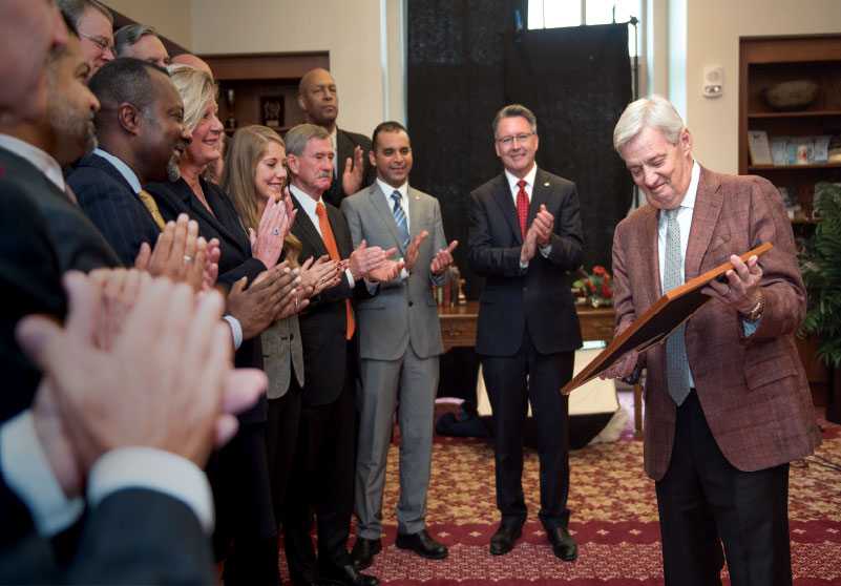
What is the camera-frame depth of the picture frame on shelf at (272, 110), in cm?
622.3
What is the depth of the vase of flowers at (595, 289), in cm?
520.7
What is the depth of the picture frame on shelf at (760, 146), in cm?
605.5
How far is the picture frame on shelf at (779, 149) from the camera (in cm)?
610.7
